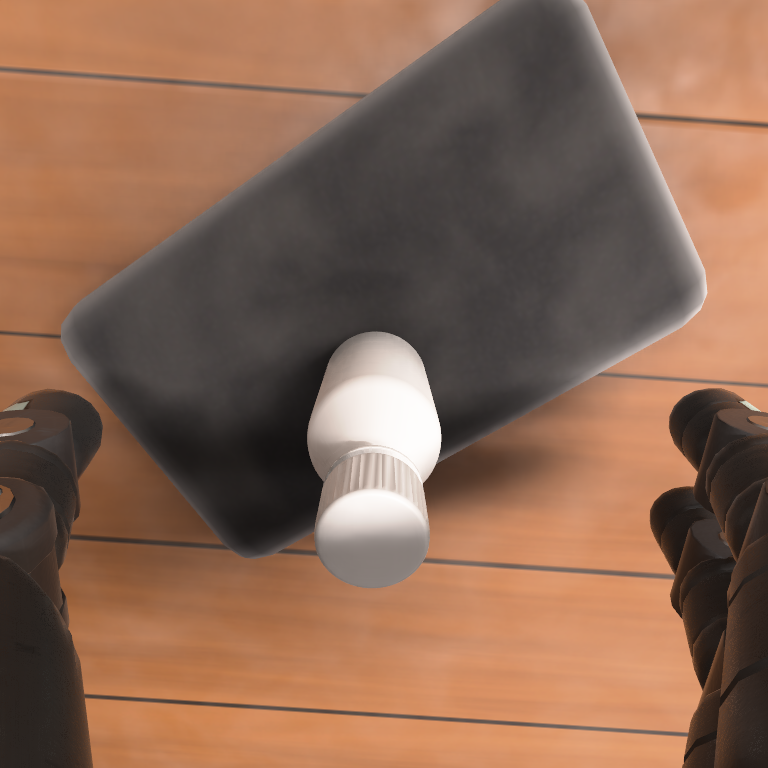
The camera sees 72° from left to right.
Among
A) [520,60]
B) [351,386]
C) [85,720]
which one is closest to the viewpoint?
[85,720]

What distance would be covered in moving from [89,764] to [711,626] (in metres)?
0.110

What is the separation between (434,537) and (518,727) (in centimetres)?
12.9

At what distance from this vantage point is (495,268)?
7.12 inches

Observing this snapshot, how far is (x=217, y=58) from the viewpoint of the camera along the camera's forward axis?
0.635 ft

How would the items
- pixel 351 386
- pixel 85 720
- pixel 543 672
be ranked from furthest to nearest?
pixel 543 672 > pixel 351 386 > pixel 85 720

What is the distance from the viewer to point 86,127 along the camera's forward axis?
20.1 cm

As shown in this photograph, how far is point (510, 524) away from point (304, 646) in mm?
125

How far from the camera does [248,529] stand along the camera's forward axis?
0.214 meters

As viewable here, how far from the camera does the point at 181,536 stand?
256 millimetres

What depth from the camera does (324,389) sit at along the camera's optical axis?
0.146m

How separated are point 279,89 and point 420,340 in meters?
0.107

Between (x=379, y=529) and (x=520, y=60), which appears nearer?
(x=379, y=529)

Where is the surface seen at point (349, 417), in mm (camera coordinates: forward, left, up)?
(126, 8, -8)

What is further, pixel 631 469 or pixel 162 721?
pixel 162 721

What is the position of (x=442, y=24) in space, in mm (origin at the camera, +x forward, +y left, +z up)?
(189, -21, 128)

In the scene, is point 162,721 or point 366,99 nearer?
point 366,99

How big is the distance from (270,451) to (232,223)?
0.084 metres

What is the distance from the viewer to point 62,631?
7.4 cm

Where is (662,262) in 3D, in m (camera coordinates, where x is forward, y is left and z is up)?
(0.180, -0.094, 0.041)

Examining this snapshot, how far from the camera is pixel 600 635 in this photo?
27.0cm

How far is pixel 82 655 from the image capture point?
279mm

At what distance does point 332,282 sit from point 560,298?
7.9 centimetres
